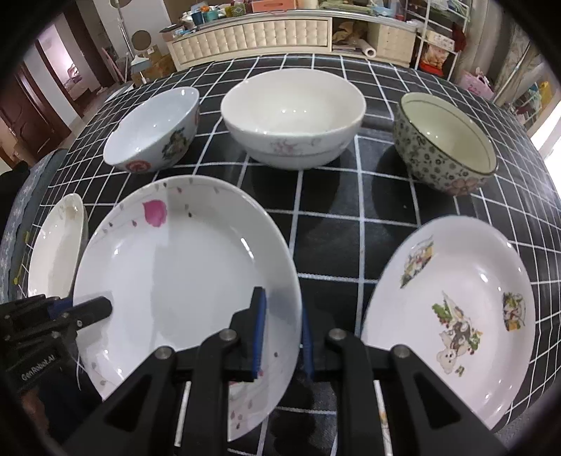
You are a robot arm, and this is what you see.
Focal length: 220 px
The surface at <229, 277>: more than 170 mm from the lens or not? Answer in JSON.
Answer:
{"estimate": false}
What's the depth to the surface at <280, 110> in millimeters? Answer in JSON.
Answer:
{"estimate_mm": 174}
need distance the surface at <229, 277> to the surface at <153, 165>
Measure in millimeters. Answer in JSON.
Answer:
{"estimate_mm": 123}
